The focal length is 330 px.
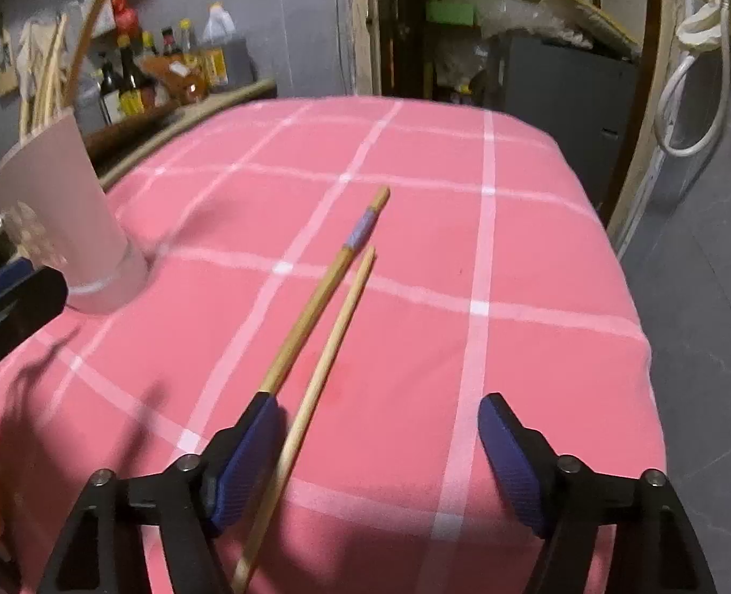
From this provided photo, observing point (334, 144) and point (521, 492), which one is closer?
point (521, 492)

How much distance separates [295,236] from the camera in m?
0.198

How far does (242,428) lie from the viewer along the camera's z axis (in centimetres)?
8.9

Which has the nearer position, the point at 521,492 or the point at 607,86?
the point at 521,492

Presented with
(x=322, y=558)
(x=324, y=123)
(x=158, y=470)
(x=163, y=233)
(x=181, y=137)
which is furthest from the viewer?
(x=181, y=137)

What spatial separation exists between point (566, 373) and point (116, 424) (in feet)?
0.704

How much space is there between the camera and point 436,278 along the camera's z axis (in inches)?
6.63

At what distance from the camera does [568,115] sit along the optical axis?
80.3 cm

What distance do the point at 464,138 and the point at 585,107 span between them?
3.017 ft

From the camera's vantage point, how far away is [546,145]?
278 millimetres

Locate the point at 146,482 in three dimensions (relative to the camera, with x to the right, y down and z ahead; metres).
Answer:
(-0.056, 0.046, 0.060)

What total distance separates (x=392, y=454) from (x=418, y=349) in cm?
4.8

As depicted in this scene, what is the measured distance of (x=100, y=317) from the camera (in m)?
0.171

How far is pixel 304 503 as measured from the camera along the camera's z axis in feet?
0.320

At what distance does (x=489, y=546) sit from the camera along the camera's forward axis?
8.1 cm

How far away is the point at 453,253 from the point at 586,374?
0.316 ft

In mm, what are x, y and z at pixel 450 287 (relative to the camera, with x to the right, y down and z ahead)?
(43, -5, 164)
